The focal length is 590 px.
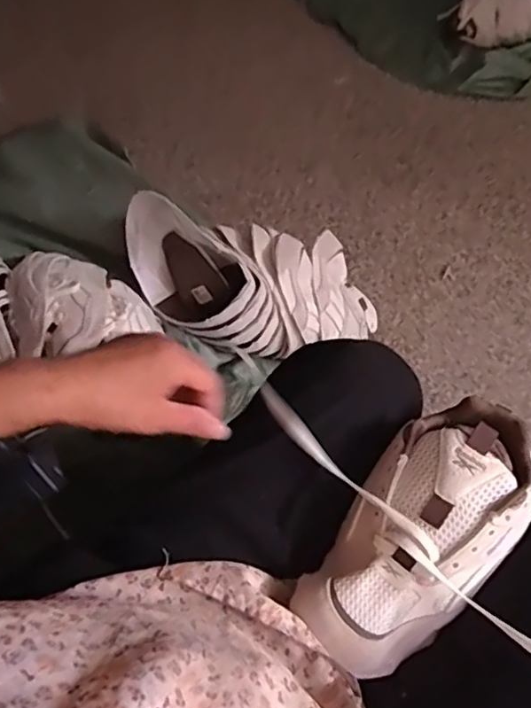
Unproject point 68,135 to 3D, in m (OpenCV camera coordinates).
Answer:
(-0.304, -0.336, 0.955)

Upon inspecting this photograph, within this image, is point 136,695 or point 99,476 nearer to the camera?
point 136,695

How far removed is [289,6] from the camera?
5.025 ft

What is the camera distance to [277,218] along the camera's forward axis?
116.5 centimetres

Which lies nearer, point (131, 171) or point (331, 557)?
point (331, 557)

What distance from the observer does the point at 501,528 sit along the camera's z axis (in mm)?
383

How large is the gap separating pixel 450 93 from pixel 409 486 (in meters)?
1.157

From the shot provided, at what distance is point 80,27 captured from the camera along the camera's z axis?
58.55 inches

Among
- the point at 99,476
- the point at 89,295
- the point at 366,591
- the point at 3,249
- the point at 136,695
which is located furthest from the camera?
the point at 3,249

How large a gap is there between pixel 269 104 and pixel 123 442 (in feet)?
3.047

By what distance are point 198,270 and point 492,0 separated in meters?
0.974

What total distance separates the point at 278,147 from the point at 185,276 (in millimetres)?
540

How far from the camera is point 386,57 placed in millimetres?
1415

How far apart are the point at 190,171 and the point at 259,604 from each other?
1.048 meters

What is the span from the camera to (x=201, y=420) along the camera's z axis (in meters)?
0.417

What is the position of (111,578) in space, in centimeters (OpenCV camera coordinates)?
(-10.4, 15.3, 39.4)

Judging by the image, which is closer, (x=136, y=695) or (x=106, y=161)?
(x=136, y=695)

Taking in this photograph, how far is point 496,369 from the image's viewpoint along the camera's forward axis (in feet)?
3.088

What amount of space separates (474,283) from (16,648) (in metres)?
0.953

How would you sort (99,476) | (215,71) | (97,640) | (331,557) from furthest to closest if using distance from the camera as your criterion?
(215,71) → (99,476) → (331,557) → (97,640)

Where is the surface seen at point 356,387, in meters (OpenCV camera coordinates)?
(0.073, 0.028, 0.463)

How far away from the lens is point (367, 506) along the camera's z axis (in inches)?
16.36

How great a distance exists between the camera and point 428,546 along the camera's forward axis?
381 mm
